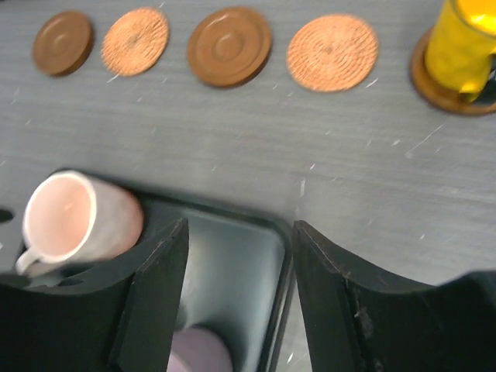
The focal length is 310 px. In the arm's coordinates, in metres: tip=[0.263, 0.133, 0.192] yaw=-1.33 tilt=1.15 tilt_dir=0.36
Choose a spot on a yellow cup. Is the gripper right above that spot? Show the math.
Yellow cup: pixel (460, 52)
Going straight down, the gripper lands at: (289, 249)
Error right in the image ≈ 0.156 m
Error up in the image ≈ 0.149 m
Image right, in the arm's axes = (cos(yaw), sin(yaw)) = (cos(-1.33), sin(-1.33)) = (0.238, -0.971)
Image up, in the arm's axes = (-sin(yaw), cos(yaw)) = (0.971, 0.238)
Move = error right × image right + error up × image up = 0.156 × (0.238, -0.971) + 0.149 × (0.971, 0.238) = (0.182, -0.116) m
New position = tip + move = (0.263, 0.133) + (0.182, -0.116) = (0.445, 0.017) m
Length of the move = √(0.182² + (-0.116)²) = 0.216 m
Lined up (within 0.02 m)? 0.216 ≥ 0.02, so no
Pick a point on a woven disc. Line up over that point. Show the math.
Woven disc: pixel (333, 52)
Going straight down, the gripper lands at: (289, 249)
Error right in the image ≈ 0.061 m
Error up in the image ≈ 0.216 m
Image right, in the arm's axes = (cos(yaw), sin(yaw)) = (cos(-1.33), sin(-1.33)) = (0.238, -0.971)
Image up, in the arm's axes = (-sin(yaw), cos(yaw)) = (0.971, 0.238)
Move = error right × image right + error up × image up = 0.061 × (0.238, -0.971) + 0.216 × (0.971, 0.238) = (0.224, -0.008) m
New position = tip + move = (0.263, 0.133) + (0.224, -0.008) = (0.487, 0.125) m
Length of the move = √(0.224² + (-0.008)²) = 0.224 m
Already lined up (within 0.02 m)? 0.224 ≥ 0.02, so no
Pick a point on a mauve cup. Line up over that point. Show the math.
Mauve cup: pixel (198, 350)
Going straight down, the gripper lands at: (289, 249)
Error right in the image ≈ -0.074 m
Error up in the image ≈ -0.088 m
Image right, in the arm's axes = (cos(yaw), sin(yaw)) = (cos(-1.33), sin(-1.33)) = (0.238, -0.971)
Image up, in the arm's axes = (-sin(yaw), cos(yaw)) = (0.971, 0.238)
Move = error right × image right + error up × image up = -0.074 × (0.238, -0.971) + (-0.088) × (0.971, 0.238) = (-0.103, 0.051) m
New position = tip + move = (0.263, 0.133) + (-0.103, 0.051) = (0.160, 0.184) m
Length of the move = √((-0.103)² + 0.051²) = 0.115 m
Already lined up (within 0.02 m)? 0.115 ≥ 0.02, so no
